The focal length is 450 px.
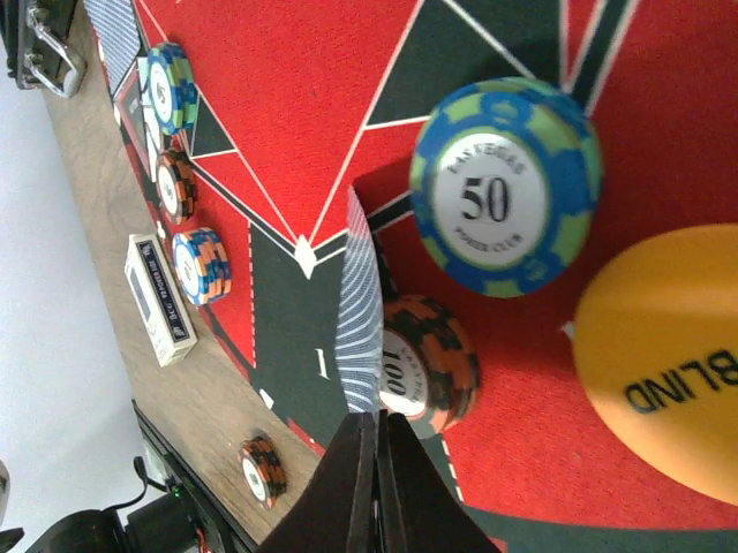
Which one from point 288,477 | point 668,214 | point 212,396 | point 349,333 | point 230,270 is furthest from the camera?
point 212,396

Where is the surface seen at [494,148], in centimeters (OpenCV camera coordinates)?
(2.4, -2.4, 8.4)

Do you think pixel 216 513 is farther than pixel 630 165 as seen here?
Yes

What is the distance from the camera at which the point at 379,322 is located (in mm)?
117

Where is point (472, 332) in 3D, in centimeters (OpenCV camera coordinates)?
(2.8, 1.5, 11.8)

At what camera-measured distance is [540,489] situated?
0.375ft

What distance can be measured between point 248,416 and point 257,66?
0.690ft

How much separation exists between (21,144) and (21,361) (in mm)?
306

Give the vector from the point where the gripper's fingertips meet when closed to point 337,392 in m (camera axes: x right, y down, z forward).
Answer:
(-0.014, 0.013, 0.088)

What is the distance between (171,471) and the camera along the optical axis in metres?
0.535

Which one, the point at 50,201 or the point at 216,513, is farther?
the point at 50,201

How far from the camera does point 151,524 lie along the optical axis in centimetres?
45.0

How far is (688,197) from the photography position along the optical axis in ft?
0.241

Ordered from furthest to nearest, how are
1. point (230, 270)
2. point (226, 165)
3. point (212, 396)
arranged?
1. point (212, 396)
2. point (230, 270)
3. point (226, 165)

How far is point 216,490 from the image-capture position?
0.423 metres

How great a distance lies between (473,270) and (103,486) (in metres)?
0.825

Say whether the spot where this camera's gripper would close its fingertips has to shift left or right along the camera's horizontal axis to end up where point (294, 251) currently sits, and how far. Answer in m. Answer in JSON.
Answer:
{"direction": "left", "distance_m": 0.030}

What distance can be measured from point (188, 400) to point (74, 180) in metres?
0.358

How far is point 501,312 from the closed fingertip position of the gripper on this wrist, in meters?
0.043

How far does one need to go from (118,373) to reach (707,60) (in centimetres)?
81.0

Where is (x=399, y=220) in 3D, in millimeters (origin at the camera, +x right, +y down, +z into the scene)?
(9, -16, 128)

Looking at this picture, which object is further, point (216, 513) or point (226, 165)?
point (216, 513)

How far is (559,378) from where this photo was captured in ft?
0.333

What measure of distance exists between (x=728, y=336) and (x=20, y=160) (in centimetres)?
79.3

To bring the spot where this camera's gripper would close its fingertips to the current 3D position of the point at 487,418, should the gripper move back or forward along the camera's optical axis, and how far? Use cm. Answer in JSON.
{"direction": "forward", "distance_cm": 2.7}

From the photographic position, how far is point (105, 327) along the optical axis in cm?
70.0

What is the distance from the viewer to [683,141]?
0.236ft
